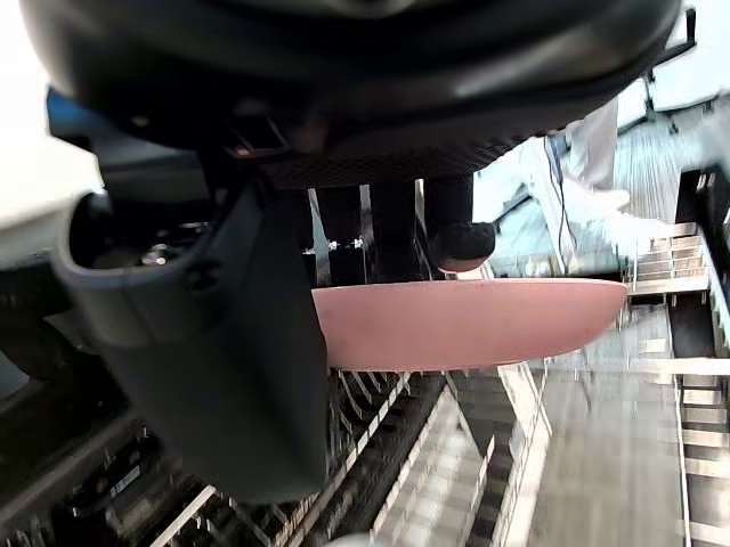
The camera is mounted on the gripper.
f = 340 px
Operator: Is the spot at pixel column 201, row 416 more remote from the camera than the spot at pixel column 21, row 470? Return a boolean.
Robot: False
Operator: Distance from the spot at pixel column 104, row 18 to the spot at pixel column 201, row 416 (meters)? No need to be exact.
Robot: 0.05
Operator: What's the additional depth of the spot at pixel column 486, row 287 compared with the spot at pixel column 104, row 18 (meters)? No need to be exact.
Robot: 0.06
